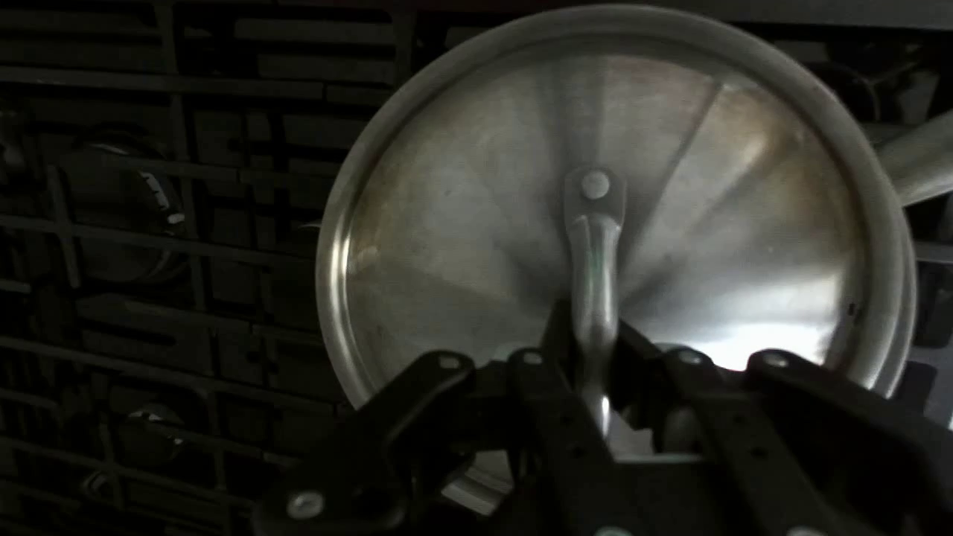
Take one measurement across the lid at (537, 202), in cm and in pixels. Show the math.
Actual size ≈ 17.9 cm
Edge pixels: (327, 210), (891, 191)
Size in pixels = √((891 − 327)² + (210 − 191)²) = 564 px
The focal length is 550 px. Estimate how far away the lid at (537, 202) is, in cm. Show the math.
Depth = focal length × actual size / size in pixels = 550 × 17.9 / 564 = 17.5 cm
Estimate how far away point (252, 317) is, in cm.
38.0
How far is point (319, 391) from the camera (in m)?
0.385
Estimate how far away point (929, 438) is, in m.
0.098
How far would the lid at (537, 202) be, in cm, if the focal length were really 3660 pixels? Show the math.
Depth = focal length × actual size / size in pixels = 3660 × 17.9 / 564 = 116.2 cm
